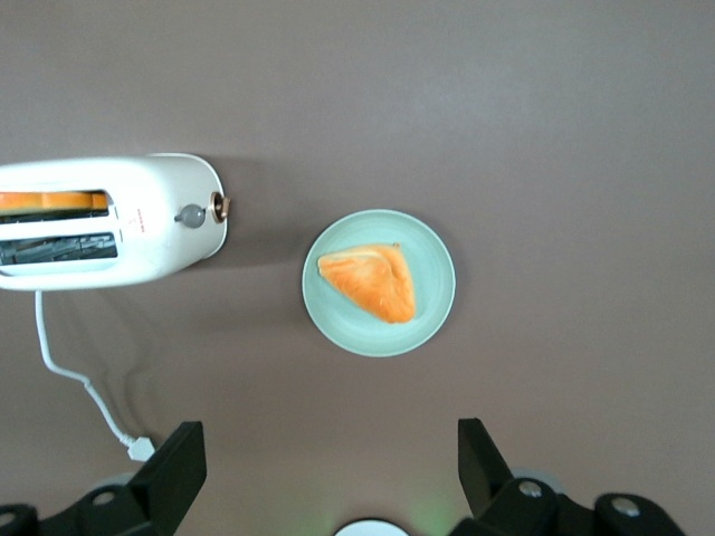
(1) Locate a toaster and estimate the distance from the camera (centimeters).
Solution: (113, 218), 41.6 centimeters
(2) Camera-to-pixel (329, 241) range? I need it in centimeters.
Solution: 56.7
(3) Pixel (37, 233) is how far from the camera? I need it in centimeters.
Solution: 42.4
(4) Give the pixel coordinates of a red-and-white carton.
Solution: red-and-white carton not found
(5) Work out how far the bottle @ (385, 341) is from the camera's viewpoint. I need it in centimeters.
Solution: bottle not visible
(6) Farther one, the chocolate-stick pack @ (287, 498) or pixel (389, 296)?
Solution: not in the image
